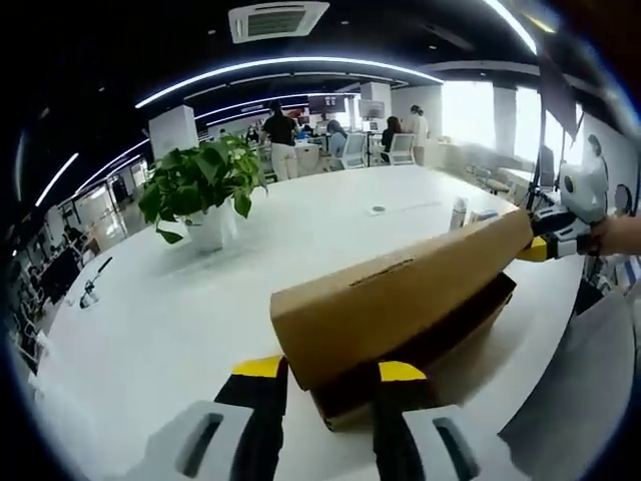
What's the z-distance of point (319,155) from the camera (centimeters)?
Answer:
284.2 cm.
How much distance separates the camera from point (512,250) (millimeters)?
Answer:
153 mm.
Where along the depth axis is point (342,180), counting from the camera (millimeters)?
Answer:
924 mm.
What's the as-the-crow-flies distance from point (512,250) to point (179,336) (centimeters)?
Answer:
49.4 cm.
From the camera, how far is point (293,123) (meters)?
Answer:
2.312 m.
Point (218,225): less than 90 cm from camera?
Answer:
Yes.
